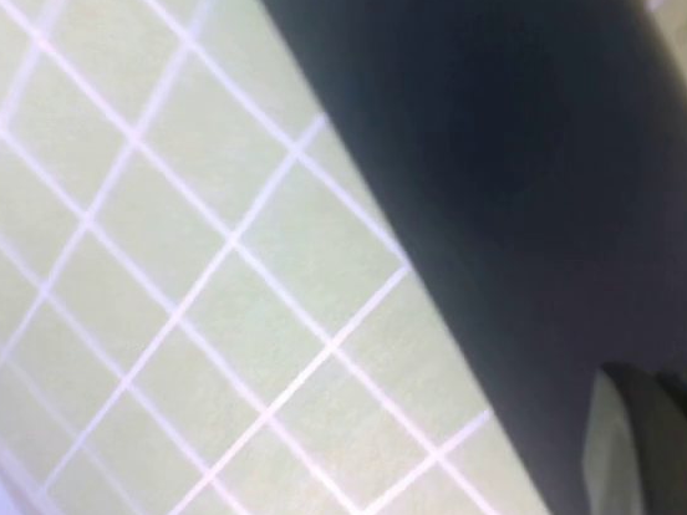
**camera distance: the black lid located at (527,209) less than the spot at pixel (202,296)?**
yes

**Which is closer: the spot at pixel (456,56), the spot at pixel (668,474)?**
the spot at pixel (668,474)

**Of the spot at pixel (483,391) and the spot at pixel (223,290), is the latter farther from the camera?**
yes

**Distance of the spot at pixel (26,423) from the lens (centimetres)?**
31.9 centimetres

